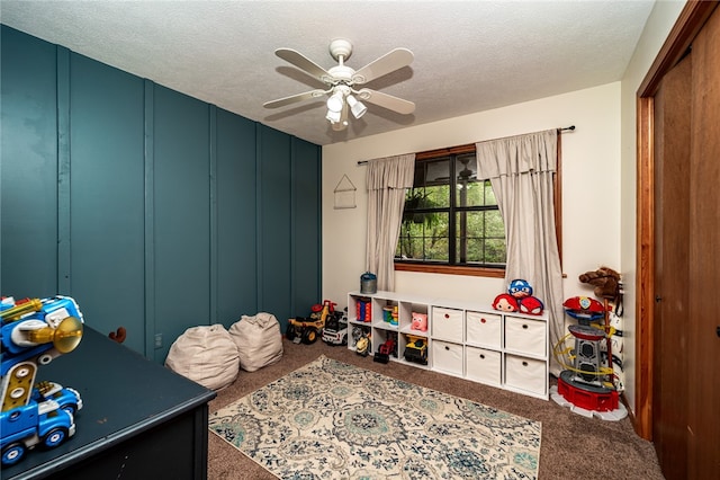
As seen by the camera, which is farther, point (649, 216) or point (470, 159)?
point (470, 159)

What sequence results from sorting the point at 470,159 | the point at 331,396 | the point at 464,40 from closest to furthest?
the point at 464,40, the point at 331,396, the point at 470,159

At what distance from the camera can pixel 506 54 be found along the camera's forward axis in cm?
221

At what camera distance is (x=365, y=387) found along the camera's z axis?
2.64 meters

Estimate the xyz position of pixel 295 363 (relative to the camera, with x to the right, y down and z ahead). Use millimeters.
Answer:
(-675, 1285, 3131)

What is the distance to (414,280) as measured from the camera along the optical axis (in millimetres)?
3664

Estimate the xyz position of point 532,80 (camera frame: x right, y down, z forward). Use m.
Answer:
(1.49, -1.37, 2.58)

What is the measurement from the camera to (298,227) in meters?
4.09

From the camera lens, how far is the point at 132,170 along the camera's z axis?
253 cm

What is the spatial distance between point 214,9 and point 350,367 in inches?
119

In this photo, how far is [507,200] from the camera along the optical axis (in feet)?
9.92

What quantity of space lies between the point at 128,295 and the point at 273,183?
6.27 feet

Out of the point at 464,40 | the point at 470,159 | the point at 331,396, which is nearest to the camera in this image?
the point at 464,40

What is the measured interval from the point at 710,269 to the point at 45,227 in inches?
147

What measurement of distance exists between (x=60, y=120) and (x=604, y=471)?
417 cm

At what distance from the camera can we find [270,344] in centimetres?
309

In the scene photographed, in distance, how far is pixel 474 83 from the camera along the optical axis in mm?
2637

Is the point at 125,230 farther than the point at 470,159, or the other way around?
the point at 470,159

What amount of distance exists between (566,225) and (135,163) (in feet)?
12.8

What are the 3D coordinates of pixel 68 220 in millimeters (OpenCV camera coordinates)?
(-2136, -144, 2195)

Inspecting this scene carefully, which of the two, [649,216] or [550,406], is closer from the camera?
[649,216]

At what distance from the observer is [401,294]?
3574 millimetres

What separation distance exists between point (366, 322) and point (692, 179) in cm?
281
